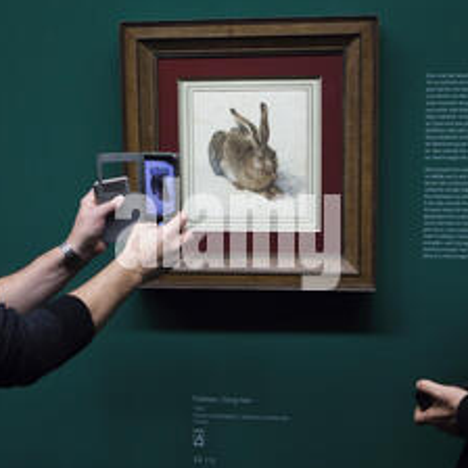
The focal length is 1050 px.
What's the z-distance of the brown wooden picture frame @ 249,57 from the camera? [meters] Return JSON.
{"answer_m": 1.746}
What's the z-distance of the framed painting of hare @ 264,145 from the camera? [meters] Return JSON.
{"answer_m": 1.769}
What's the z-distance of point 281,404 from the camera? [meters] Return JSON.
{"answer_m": 1.843}
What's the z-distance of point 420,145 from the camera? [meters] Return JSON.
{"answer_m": 1.755}
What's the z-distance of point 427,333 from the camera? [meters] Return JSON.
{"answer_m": 1.796}
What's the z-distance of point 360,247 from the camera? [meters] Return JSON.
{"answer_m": 1.743}
